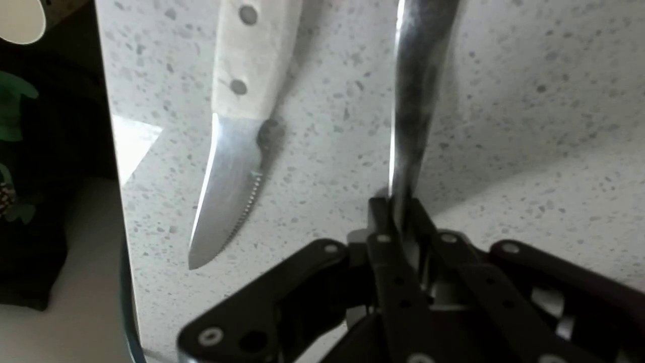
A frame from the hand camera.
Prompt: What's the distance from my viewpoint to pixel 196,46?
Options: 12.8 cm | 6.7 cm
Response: 12.8 cm

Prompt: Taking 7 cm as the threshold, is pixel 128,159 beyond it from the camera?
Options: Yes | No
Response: Yes

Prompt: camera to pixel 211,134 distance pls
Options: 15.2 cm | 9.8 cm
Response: 15.2 cm

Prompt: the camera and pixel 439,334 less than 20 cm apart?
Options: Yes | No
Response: Yes

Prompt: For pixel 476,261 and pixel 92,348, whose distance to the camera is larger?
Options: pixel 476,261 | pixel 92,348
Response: pixel 92,348

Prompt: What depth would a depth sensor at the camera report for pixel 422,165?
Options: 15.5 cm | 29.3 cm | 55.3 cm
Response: 15.5 cm

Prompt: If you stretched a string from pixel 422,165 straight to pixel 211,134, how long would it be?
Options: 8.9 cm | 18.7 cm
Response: 8.9 cm

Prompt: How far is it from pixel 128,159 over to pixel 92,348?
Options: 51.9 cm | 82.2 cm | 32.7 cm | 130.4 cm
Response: 51.9 cm

